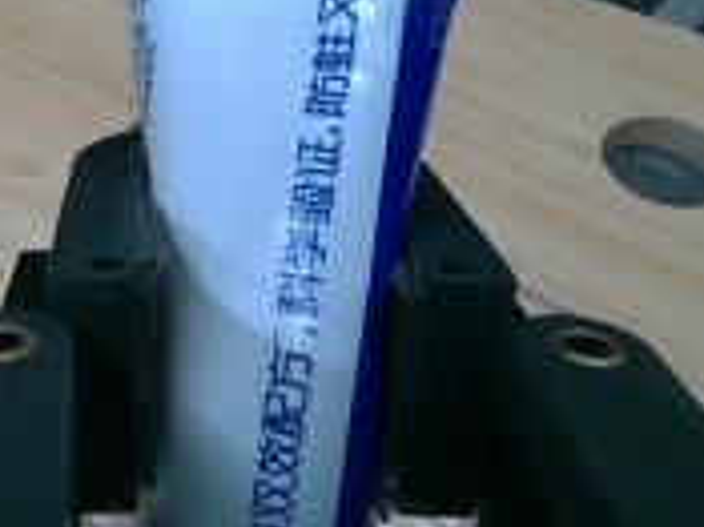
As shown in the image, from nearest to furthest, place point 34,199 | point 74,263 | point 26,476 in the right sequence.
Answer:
1. point 26,476
2. point 74,263
3. point 34,199

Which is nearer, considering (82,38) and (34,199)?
(34,199)

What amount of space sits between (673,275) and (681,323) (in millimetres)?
21

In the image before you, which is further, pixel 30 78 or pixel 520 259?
pixel 30 78

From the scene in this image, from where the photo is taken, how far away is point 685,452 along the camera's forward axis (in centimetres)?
6.8

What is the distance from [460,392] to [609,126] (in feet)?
1.074

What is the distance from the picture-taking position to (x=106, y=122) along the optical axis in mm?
370

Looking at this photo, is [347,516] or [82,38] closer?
[347,516]

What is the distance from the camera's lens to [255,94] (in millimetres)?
78

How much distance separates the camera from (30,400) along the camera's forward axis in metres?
0.064

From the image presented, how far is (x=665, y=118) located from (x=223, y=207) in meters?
0.347

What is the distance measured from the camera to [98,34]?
40.4 cm

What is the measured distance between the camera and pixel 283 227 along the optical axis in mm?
79

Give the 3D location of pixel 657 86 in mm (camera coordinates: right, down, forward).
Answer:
(129, -78, 406)

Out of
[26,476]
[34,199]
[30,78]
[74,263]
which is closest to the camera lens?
[26,476]

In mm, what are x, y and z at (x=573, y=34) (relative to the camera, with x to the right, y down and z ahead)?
(100, -107, 424)

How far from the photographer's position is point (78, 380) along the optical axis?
7.1 cm

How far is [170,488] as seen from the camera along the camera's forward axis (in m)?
0.086

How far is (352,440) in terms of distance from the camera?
8.4cm

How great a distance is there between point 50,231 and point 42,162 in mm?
38

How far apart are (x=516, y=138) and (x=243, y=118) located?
12.45 inches

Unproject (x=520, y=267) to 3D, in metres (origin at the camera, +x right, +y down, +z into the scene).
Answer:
(0.060, 0.001, 0.344)

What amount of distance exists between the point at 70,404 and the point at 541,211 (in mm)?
311
